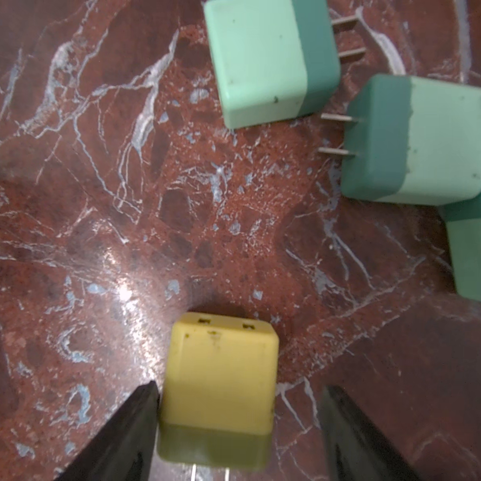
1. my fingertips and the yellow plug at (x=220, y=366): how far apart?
From the fingertips, the distance to the yellow plug at (x=220, y=366) comes to 0.5in.
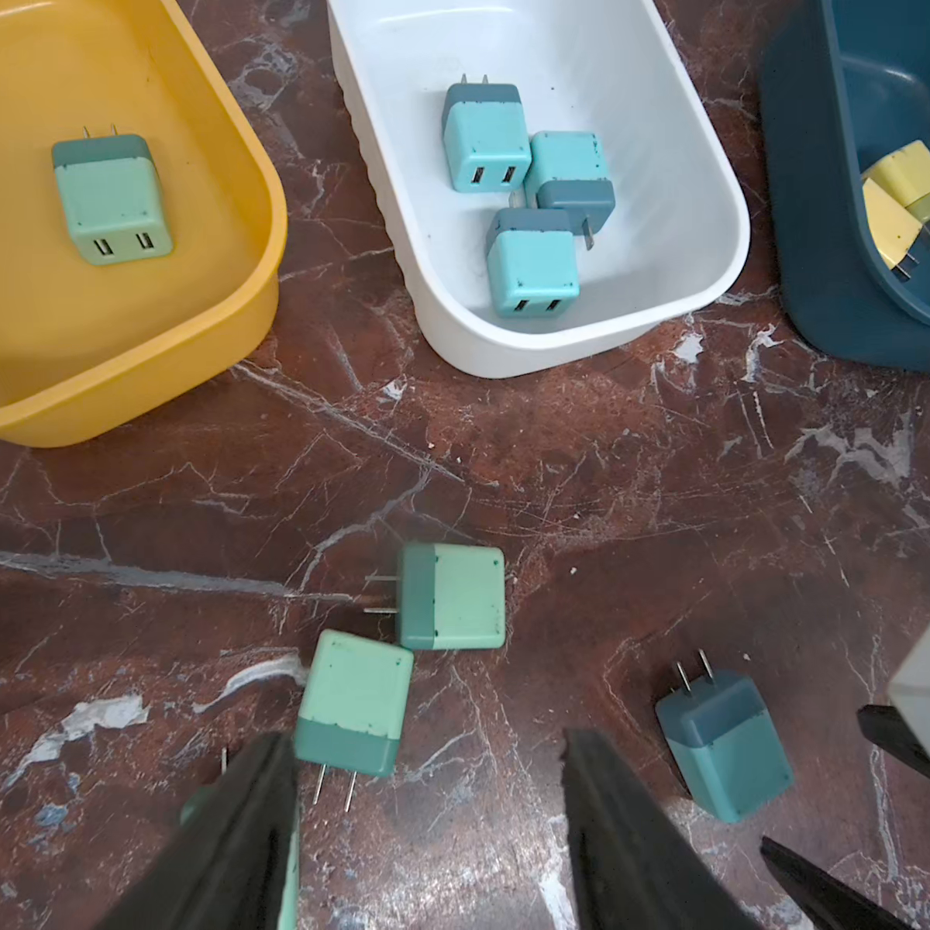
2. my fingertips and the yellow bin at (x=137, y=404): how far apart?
From the fingertips, the distance to the yellow bin at (x=137, y=404) comes to 7.5in.
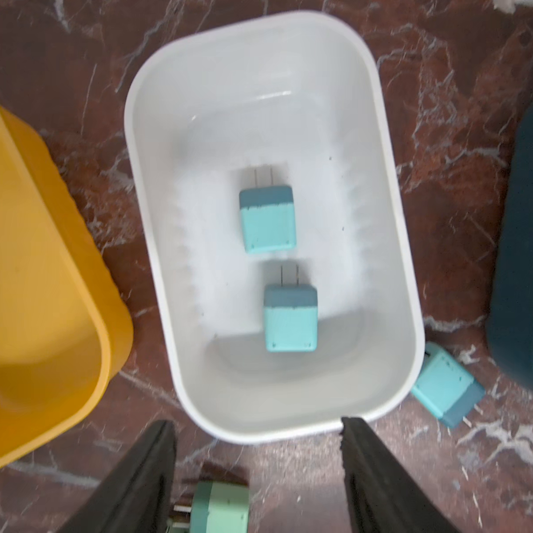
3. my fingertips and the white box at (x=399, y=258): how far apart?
From the fingertips, the distance to the white box at (x=399, y=258) comes to 5.6in.
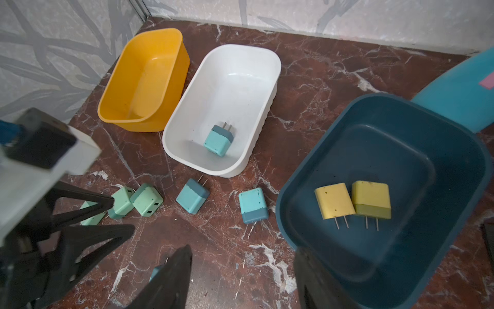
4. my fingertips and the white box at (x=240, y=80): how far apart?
From the fingertips, the distance to the white box at (x=240, y=80) comes to 14.5in.
